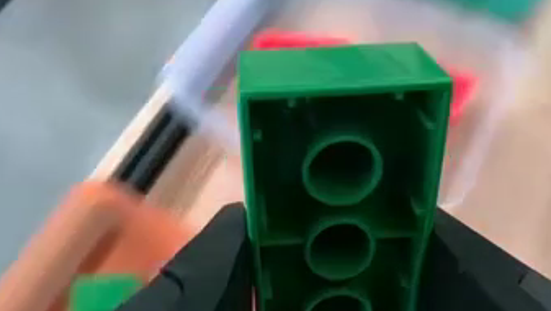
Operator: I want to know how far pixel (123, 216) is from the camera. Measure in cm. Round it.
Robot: 32 centimeters.
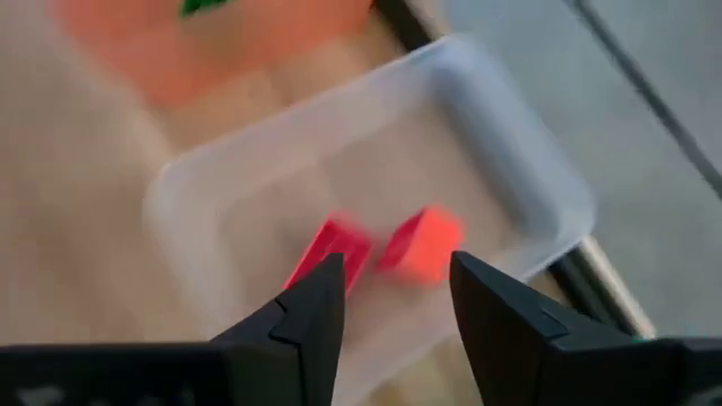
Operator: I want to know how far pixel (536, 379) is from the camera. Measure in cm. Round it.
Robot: 6 centimeters.
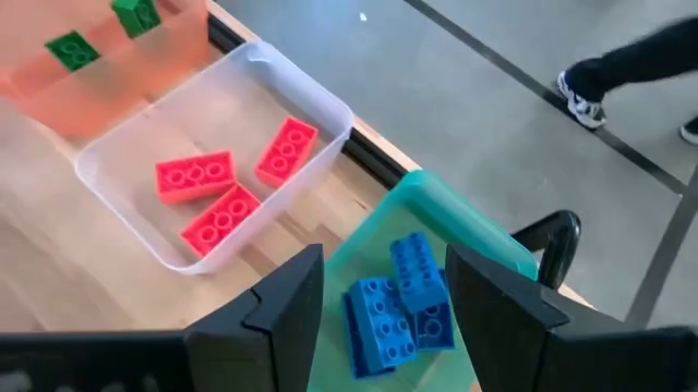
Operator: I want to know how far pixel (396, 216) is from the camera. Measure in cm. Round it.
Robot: 34 centimeters.
